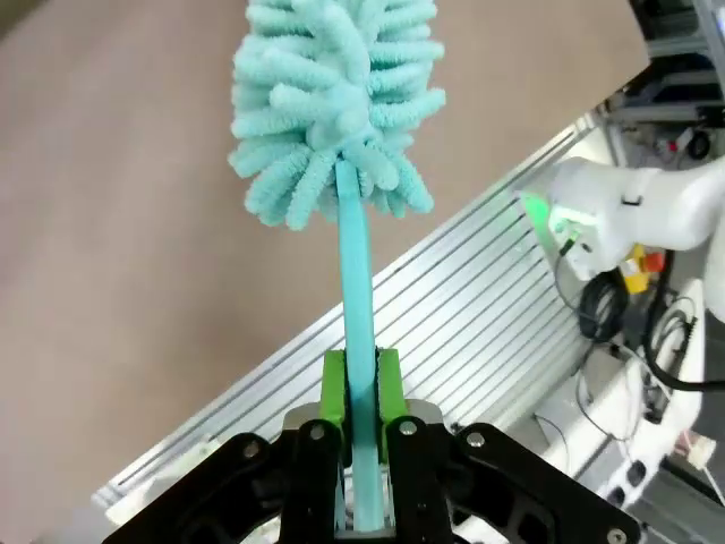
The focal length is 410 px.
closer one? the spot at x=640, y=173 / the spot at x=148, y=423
spot at x=148, y=423

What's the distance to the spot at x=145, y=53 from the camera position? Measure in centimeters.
27.6

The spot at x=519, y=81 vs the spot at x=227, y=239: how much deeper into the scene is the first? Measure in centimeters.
6.4

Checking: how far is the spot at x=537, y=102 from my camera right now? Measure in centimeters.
41.9

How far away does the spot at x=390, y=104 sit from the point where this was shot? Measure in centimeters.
12.4

